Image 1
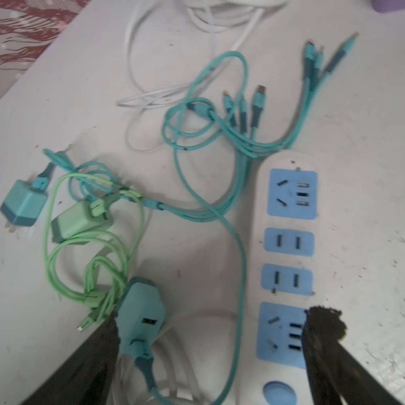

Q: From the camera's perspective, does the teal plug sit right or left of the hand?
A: left
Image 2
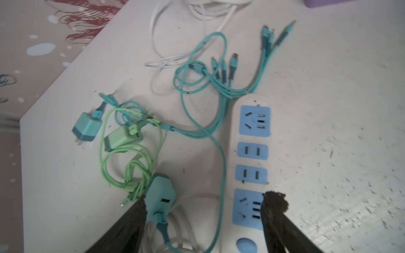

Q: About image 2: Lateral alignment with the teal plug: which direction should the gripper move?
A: left
